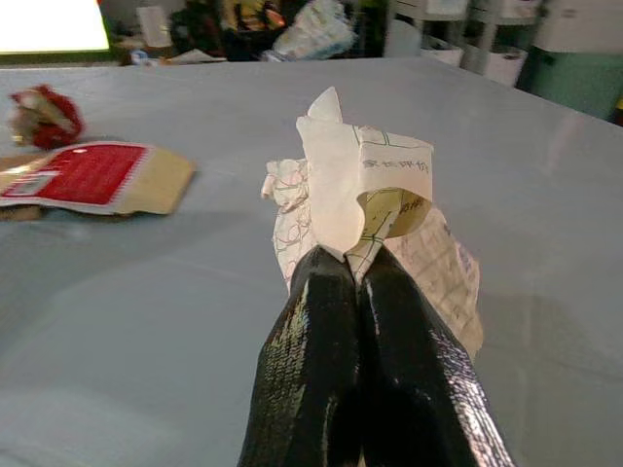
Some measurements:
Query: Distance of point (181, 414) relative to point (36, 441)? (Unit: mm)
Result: 50
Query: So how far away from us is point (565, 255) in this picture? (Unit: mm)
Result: 258
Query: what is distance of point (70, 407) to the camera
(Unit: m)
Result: 0.155
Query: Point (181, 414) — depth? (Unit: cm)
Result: 15.4
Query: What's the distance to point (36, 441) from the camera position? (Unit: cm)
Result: 14.4
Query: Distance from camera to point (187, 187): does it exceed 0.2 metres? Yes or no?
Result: yes
